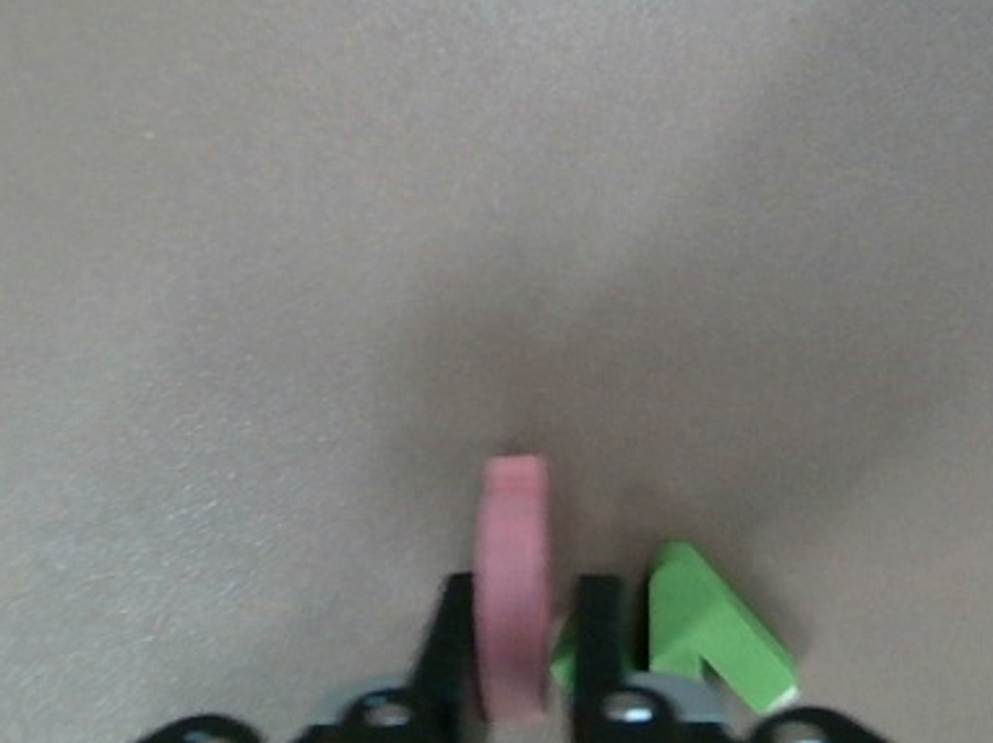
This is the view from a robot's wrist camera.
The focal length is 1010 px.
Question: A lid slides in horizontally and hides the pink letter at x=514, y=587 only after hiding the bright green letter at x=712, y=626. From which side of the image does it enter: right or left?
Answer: right

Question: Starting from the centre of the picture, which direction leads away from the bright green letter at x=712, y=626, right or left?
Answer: left

